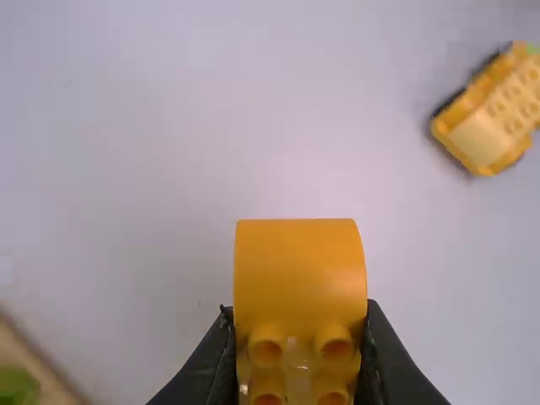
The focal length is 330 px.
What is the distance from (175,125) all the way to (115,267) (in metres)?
0.108

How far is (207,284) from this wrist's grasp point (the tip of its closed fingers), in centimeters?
14.4

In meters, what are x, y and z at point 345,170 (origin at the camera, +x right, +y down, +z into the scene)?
(0.050, -0.026, 0.241)

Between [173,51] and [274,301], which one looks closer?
[274,301]

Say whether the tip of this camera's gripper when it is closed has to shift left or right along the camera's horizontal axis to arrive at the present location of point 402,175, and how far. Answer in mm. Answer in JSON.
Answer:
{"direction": "right", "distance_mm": 92}

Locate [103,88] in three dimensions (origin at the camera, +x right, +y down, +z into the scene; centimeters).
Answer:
(-12.6, -8.5, 23.7)

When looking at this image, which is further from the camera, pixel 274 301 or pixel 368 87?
pixel 368 87

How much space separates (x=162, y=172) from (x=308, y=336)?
18.9 centimetres

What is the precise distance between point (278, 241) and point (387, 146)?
191 millimetres

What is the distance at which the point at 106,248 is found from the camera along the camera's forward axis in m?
0.227

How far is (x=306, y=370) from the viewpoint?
0.060 meters

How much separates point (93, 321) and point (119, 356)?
30mm

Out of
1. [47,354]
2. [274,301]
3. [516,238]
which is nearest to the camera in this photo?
[274,301]

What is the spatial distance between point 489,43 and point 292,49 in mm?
157

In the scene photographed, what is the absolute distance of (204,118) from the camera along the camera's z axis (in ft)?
0.784

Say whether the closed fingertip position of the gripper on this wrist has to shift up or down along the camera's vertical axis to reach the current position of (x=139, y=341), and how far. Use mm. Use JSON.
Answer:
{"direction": "down", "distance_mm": 58}

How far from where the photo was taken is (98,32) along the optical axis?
241 mm

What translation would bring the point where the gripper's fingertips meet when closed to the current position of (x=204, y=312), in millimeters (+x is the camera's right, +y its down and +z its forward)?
(-51, 39, 133)

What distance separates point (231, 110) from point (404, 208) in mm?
146

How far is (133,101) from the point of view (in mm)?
237

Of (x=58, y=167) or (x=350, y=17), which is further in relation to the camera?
(x=350, y=17)

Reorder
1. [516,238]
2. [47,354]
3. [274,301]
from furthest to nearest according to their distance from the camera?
[516,238], [47,354], [274,301]

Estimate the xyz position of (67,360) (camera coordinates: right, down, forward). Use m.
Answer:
(-0.141, 0.104, 0.220)

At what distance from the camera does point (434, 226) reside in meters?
0.242

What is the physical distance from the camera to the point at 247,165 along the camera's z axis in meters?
0.237

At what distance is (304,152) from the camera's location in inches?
9.48

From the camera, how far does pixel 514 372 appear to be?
0.236m
